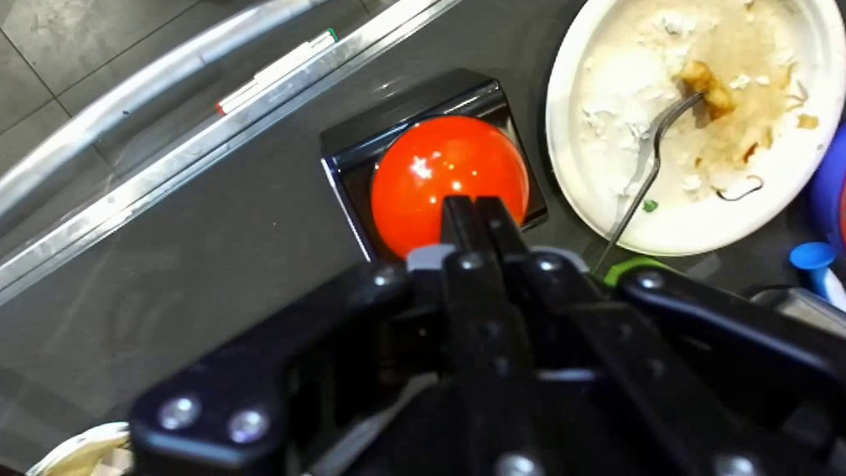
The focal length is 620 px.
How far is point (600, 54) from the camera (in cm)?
41.7
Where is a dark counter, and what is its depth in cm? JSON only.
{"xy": [233, 276], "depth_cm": 42.5}
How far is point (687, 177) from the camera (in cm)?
45.1
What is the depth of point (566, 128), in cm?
41.1
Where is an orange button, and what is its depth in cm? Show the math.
Pixel: (430, 167)
Endpoints: (370, 201), (522, 159)
Apparent size = sqrt((522 - 370)^2 + (201 - 159)^2) = 158 px
Actual size: about 8.6 cm
Depth = focal length * actual size / apparent size = 620 * 8.6 / 158 = 33.7 cm
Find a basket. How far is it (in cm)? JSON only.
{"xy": [79, 442], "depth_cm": 38.5}
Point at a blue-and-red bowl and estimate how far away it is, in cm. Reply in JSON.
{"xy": [829, 174], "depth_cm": 43.8}
